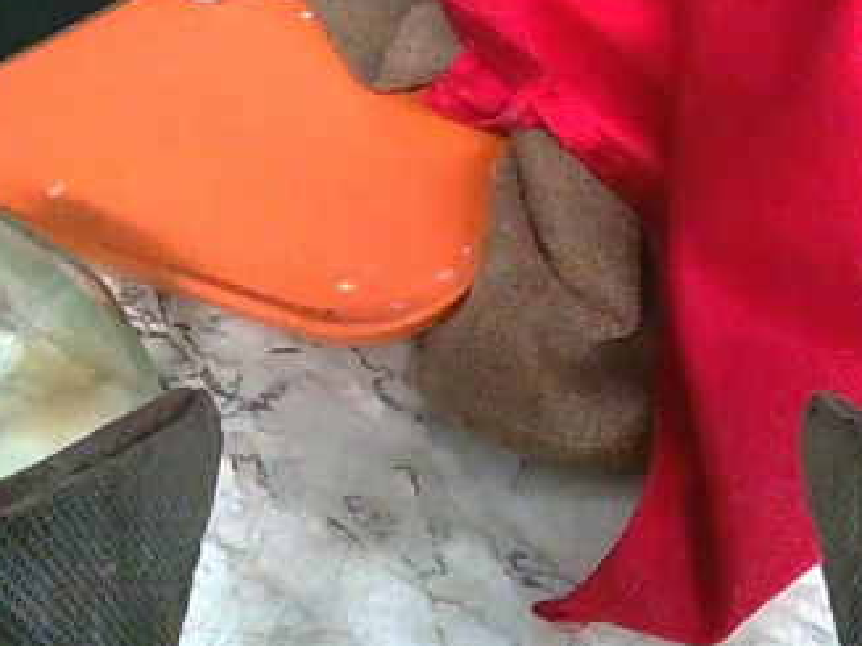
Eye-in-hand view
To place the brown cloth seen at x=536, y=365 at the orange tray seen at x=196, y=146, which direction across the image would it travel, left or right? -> left
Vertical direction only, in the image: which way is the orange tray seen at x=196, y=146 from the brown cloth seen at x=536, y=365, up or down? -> up
